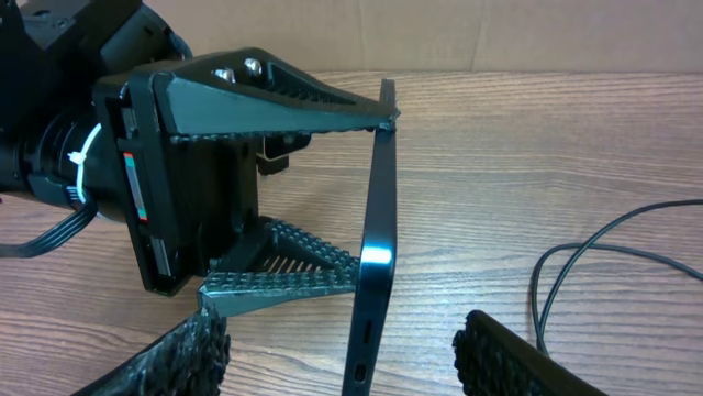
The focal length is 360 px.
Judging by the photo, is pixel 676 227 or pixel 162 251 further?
pixel 676 227

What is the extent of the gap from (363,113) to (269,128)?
32mm

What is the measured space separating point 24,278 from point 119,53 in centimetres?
40.4

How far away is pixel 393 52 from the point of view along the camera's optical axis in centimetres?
47.3

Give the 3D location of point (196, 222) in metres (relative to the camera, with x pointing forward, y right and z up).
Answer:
(0.153, -0.065, -0.011)

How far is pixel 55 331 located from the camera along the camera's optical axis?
39.1 cm

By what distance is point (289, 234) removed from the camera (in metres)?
0.194

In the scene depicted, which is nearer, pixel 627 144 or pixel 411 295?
pixel 411 295

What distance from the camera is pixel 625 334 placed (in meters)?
0.319

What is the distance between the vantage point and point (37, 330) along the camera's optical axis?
0.394m

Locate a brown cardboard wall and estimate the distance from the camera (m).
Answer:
[495,32], 0.428 m

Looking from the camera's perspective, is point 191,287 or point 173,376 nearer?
point 173,376

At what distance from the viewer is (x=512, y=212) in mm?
384

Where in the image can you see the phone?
(371, 253)

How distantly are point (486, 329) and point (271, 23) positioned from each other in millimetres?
474

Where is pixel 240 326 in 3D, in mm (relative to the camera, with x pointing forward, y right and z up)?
(368, -112, -134)

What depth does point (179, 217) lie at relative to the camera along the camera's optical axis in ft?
0.458

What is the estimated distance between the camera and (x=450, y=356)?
32.9cm

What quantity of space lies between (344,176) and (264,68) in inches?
11.49
